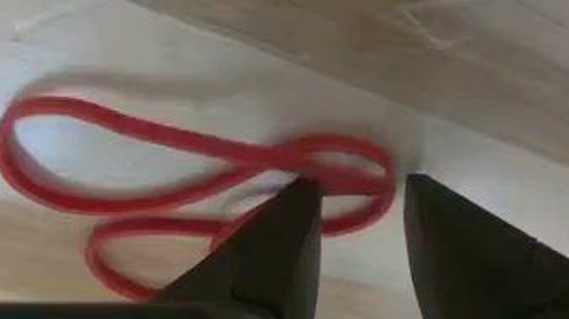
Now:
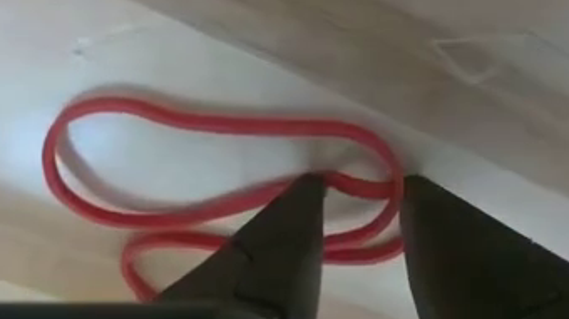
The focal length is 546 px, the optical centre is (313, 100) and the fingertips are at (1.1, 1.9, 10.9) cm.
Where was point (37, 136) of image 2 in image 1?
out of view
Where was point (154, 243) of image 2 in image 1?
[123, 231]
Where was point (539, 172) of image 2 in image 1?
[514, 134]
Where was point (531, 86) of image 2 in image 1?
[506, 49]
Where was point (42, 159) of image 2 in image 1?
out of view
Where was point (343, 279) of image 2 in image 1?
[330, 255]
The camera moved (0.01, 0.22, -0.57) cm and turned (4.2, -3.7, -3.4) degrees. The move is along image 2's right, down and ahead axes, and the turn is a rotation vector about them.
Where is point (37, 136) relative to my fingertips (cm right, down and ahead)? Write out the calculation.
In image 1: out of view, so can't triangulate
Depth: about 9.7 cm
Right of the camera = (x - centre x) * depth / focal length = (37 - 313) * 9.7 / 546 = -4.9 cm
Down from the camera = (y - centre y) * depth / focal length = (136 - 100) * 9.7 / 546 = 0.6 cm
Offset = (right, down, depth) - fingertips = (-4.9, 0.6, 9.7) - (1.1, 1.9, 10.9) = (-6.0, -1.3, -1.2) cm
If I closed now, would that point be between the fingertips? no
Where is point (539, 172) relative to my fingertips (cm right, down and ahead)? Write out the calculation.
In image 1: (514, 134)
Lens distortion: small
Without the rotation = (514, 134) rotated by (-4.2, 3.7, 3.4) degrees = (553, 189)
Shift in y = 189 - 172 = 17 px
Pixels from centre = 189 - 100 = 89 px
Depth = (focal length * move down - pixels from centre * move ahead) / shift = (546 * 0.22 - 89 * (-0.57)) / 17 = (120.12 - (-50.73)) / 17 = 170.85 / 17 = 10.0 cm
Right of the camera = (x - centre x) * depth / focal length = (539 - 313) * 10.0 / 546 = 4.1 cm
Down from the camera = (y - centre y) * depth / focal length = (172 - 100) * 10.0 / 546 = 1.3 cm
Offset = (right, down, depth) - fingertips = (4.1, 1.3, 10.0) - (1.1, 1.9, 10.9) = (3.0, -0.6, -0.9) cm
If I closed now, would that point be between the fingertips? maybe
